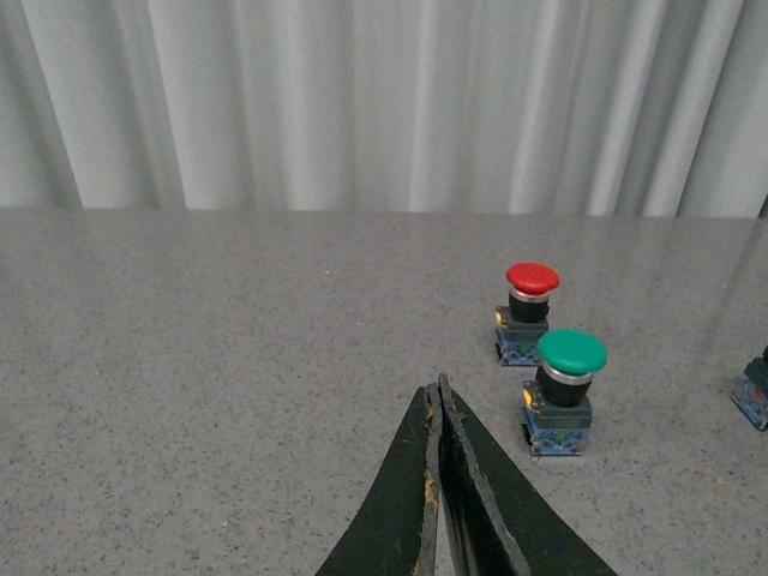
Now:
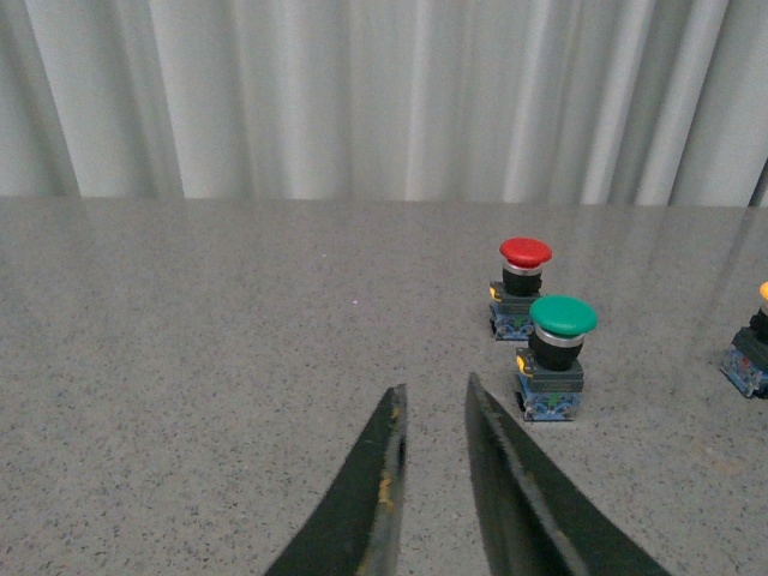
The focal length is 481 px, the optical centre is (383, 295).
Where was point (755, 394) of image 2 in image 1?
[766, 426]
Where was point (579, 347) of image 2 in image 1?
[587, 384]
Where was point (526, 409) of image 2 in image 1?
[533, 444]
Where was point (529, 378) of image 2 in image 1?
[537, 414]
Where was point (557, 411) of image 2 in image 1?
[565, 445]
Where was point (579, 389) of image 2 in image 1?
[587, 425]
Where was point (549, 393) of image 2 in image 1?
[556, 428]
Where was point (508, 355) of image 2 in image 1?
[514, 383]
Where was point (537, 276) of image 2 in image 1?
[544, 303]
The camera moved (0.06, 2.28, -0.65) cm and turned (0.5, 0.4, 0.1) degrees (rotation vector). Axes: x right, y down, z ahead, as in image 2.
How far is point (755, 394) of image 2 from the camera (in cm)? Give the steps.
Match in image 1: (766, 426)
Lens distortion: small
Corrected for the turn = (766, 426) rotated by (-0.5, -0.4, -0.1) degrees = (762, 429)
Shift in y = 429 - 394 = 35 px
Pixels from centre = 429 - 295 = 134 px
Depth = (focal length · move down - pixels from centre · move ahead) / shift = (481 · 2.28 - 134 · (-0.65)) / 35 = (1096.68 - (-87.1)) / 35 = 1183.78 / 35 = 33.8 cm
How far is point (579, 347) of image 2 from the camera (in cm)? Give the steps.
Match in image 1: (587, 384)
Lens distortion: small
Corrected for the turn = (587, 384) rotated by (-0.5, -0.4, -0.1) degrees = (584, 388)
Shift in y = 388 - 347 = 41 px
Pixels from centre = 388 - 295 = 93 px
Depth = (focal length · move down - pixels from centre · move ahead) / shift = (481 · 2.28 - 93 · (-0.65)) / 41 = (1096.68 - (-60.45)) / 41 = 1157.13 / 41 = 28.2 cm
